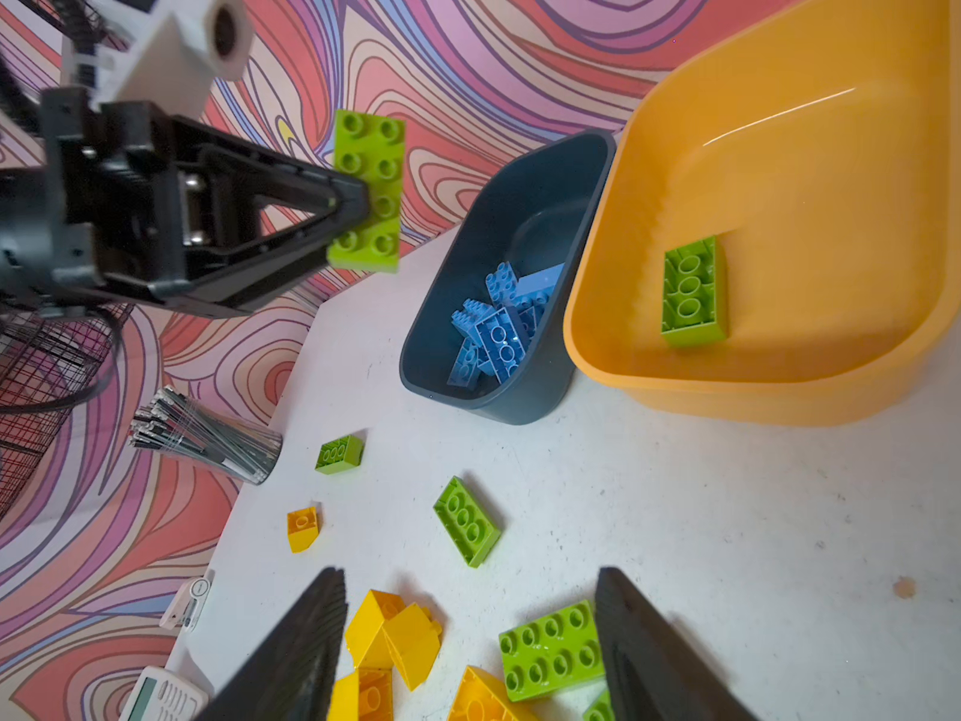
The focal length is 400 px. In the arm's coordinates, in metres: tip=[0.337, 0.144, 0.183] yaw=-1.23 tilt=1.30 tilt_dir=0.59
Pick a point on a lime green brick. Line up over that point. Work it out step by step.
Lime green brick: pixel (553, 657)
Spot straight below the gripper: (698, 665)
Gap right in the image ≈ -0.065 m
Gap up in the image ≈ 0.007 m
Image right, in the arm's axes = (cos(yaw), sin(yaw)) = (cos(-1.23), sin(-1.23)) = (0.334, -0.942)
Image up, in the arm's axes = (-sin(yaw), cos(yaw)) = (0.942, 0.334)
Move = gap right · image right + gap up · image up = -0.065 · (0.334, -0.942) + 0.007 · (0.942, 0.334) = (-0.015, 0.064) m
Target = tip + move = (0.337, 0.144) + (-0.015, 0.064) = (0.322, 0.208) m
Length of the move = √((-0.015)² + 0.064²) = 0.066 m
Lined up already (within 0.02 m)? 0.066 ≥ 0.02, so no
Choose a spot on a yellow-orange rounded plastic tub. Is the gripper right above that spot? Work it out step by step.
Yellow-orange rounded plastic tub: pixel (797, 146)
Spot straight below the gripper: (698, 665)
Gap right in the image ≈ 0.167 m
Gap up in the image ≈ 0.254 m
Image right, in the arm's axes = (cos(yaw), sin(yaw)) = (cos(-1.23), sin(-1.23)) = (0.334, -0.942)
Image up, in the arm's axes = (-sin(yaw), cos(yaw)) = (0.942, 0.334)
Move = gap right · image right + gap up · image up = 0.167 · (0.334, -0.942) + 0.254 · (0.942, 0.334) = (0.295, -0.072) m
Target = tip + move = (0.337, 0.144) + (0.295, -0.072) = (0.632, 0.072) m
Length of the move = √(0.295² + (-0.072)²) = 0.304 m
Lined up (within 0.02 m)? 0.304 ≥ 0.02, so no
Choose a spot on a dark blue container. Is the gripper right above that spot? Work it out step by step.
Dark blue container: pixel (533, 208)
Spot straight below the gripper: (698, 665)
Gap right in the image ≈ -0.017 m
Gap up in the image ≈ 0.380 m
Image right, in the arm's axes = (cos(yaw), sin(yaw)) = (cos(-1.23), sin(-1.23)) = (0.334, -0.942)
Image up, in the arm's axes = (-sin(yaw), cos(yaw)) = (0.942, 0.334)
Move = gap right · image right + gap up · image up = -0.017 · (0.334, -0.942) + 0.380 · (0.942, 0.334) = (0.352, 0.143) m
Target = tip + move = (0.337, 0.144) + (0.352, 0.143) = (0.689, 0.287) m
Length of the move = √(0.352² + 0.143²) = 0.380 m
Lined up (within 0.02 m)? 0.380 ≥ 0.02, so no
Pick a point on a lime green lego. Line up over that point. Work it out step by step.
Lime green lego: pixel (693, 264)
Spot straight below the gripper: (698, 665)
Gap right in the image ≈ 0.081 m
Gap up in the image ≈ 0.195 m
Image right, in the arm's axes = (cos(yaw), sin(yaw)) = (cos(-1.23), sin(-1.23)) = (0.334, -0.942)
Image up, in the arm's axes = (-sin(yaw), cos(yaw)) = (0.942, 0.334)
Move = gap right · image right + gap up · image up = 0.081 · (0.334, -0.942) + 0.195 · (0.942, 0.334) = (0.211, -0.011) m
Target = tip + move = (0.337, 0.144) + (0.211, -0.011) = (0.548, 0.133) m
Length of the move = √(0.211² + (-0.011)²) = 0.211 m
Lined up already (within 0.02 m)? 0.211 ≥ 0.02, so no
